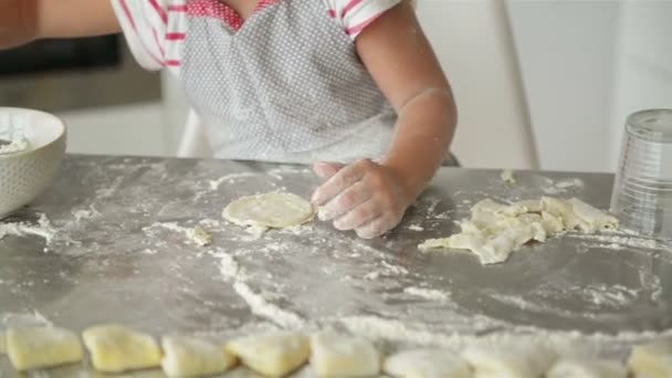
1. Let me know the depth of the surface at (x=450, y=313).
[A] 3.5ft
[B] 2.4ft
A
2. What's the distance to the surface at (x=321, y=18) from the camera position?
[A] 2.8ft
[B] 4.5ft
[C] 7.2ft
B
3. From where this photo was taken, how far away is the surface at (x=652, y=172)?
[A] 1.6ft
[B] 2.5ft
[C] 4.0ft
C
4. the depth at the pile of dough at (x=521, y=226)?
[A] 3.9ft
[B] 2.2ft
A
